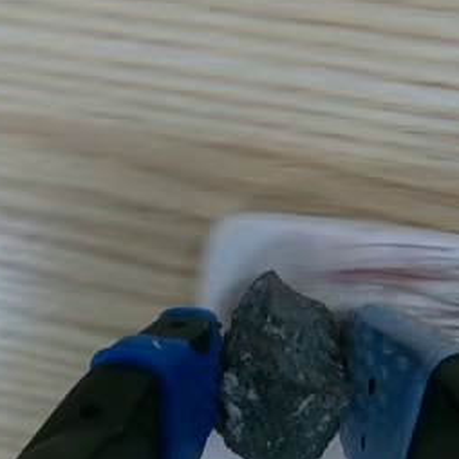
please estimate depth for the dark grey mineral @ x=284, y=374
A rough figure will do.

13 cm

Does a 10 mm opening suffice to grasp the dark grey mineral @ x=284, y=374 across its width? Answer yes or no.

no

